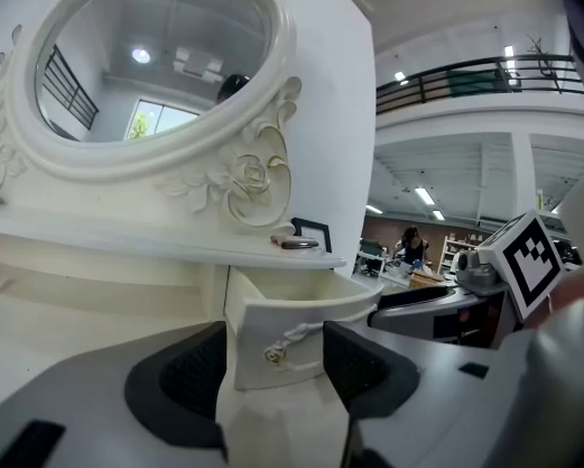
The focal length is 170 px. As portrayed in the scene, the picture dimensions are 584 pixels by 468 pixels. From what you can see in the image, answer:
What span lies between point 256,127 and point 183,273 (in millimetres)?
257

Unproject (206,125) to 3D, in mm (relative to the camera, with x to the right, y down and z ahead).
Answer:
(-116, -154, 196)

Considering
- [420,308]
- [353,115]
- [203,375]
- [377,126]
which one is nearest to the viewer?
[203,375]

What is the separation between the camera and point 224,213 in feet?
0.805

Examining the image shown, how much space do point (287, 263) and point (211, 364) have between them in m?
0.113

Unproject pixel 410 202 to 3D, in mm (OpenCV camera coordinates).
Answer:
(3272, -869, 4191)

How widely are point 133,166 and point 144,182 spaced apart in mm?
26

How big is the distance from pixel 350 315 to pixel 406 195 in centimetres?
490.7

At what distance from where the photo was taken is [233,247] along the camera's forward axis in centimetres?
15.6

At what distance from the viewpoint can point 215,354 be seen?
6.6cm

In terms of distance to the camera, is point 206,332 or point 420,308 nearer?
point 206,332

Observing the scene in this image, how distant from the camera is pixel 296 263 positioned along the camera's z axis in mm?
172

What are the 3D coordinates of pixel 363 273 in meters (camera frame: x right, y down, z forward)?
(2.296, 1.233, 5.157)

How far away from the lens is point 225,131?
0.216 m

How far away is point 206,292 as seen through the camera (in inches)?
7.02

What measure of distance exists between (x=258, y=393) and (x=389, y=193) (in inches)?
192.23

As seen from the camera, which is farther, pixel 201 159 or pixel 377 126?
pixel 377 126

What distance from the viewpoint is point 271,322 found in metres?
0.102

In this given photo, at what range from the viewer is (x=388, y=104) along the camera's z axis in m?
2.284

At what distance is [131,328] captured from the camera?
0.110m

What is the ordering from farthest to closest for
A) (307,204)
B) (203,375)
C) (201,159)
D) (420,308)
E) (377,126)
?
(377,126) > (307,204) > (201,159) > (420,308) > (203,375)

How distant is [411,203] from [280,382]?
212.25 inches

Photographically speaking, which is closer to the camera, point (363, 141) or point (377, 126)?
point (363, 141)
